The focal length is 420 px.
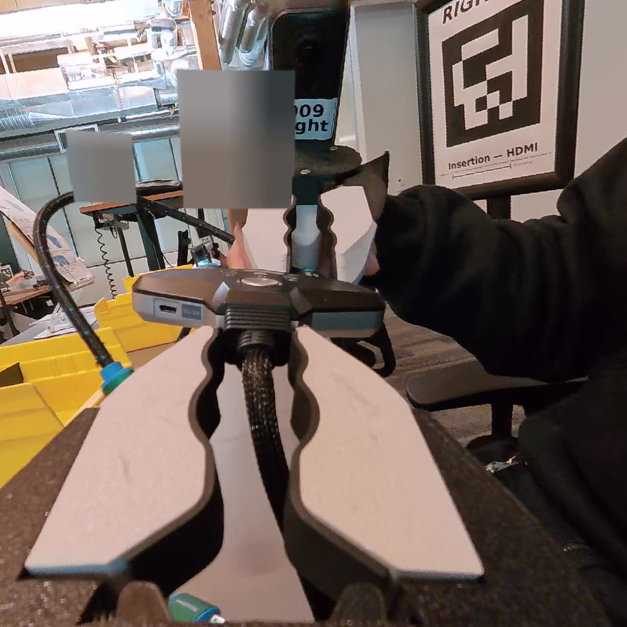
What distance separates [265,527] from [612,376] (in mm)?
264

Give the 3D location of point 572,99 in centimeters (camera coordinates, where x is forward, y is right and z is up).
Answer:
(64.2, 32.2, 26.1)

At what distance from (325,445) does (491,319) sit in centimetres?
34.8

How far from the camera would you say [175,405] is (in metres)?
0.088

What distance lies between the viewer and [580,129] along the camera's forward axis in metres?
2.931

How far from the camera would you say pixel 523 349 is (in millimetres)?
412

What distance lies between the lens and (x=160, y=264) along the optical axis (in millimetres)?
3048

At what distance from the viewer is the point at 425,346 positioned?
2934mm

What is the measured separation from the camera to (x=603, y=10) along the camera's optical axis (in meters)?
2.738

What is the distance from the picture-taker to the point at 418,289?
379 millimetres

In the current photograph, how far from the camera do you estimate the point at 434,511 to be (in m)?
0.070

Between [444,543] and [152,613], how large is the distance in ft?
0.146

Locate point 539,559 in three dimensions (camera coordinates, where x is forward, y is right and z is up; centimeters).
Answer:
(6.4, 3.3, -3.8)

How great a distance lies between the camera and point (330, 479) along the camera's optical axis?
0.074 meters

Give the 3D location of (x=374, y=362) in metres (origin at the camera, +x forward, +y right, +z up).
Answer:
(1.365, 0.181, -0.174)

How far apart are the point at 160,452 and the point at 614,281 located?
403 millimetres
